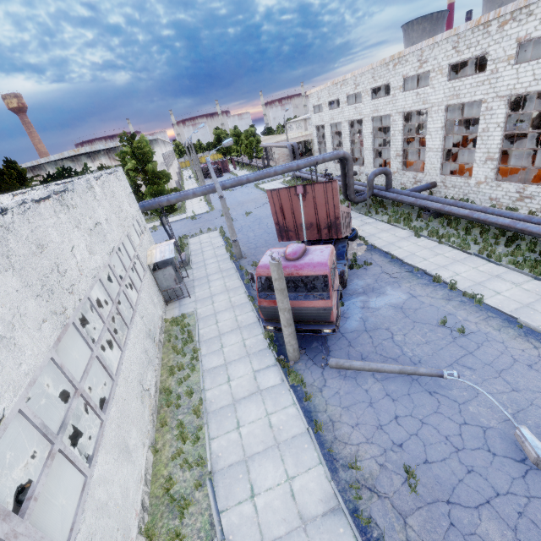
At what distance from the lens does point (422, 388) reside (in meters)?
8.71

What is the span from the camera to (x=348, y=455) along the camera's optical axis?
24.5ft

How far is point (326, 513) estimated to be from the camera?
21.3ft

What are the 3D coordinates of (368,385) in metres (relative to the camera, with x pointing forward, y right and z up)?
(9.21, 3.32, -3.90)

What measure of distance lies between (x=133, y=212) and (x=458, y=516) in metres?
18.5

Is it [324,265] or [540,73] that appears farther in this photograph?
[540,73]

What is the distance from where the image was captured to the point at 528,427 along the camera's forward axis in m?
7.18

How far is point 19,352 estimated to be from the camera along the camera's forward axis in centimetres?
489

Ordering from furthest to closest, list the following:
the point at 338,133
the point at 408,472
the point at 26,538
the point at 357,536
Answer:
the point at 338,133 > the point at 408,472 > the point at 357,536 > the point at 26,538

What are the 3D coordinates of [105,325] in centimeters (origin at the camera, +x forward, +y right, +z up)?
(838, -512, -172)

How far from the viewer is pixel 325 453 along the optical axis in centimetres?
763

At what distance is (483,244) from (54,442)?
64.6 feet

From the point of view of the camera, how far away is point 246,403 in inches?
376

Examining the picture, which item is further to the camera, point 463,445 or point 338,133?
point 338,133

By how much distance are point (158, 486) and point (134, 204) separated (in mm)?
15153

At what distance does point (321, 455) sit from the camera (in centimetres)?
749

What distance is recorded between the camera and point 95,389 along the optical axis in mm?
11555

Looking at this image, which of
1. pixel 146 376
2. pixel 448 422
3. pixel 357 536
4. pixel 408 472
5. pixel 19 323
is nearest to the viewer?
pixel 19 323

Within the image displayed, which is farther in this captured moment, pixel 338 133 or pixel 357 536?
pixel 338 133

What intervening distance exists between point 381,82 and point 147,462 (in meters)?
32.4

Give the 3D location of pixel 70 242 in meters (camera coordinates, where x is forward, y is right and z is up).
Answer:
(7.91, -5.84, 0.83)

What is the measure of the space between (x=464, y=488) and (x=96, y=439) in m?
8.71

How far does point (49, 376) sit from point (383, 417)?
1478 centimetres
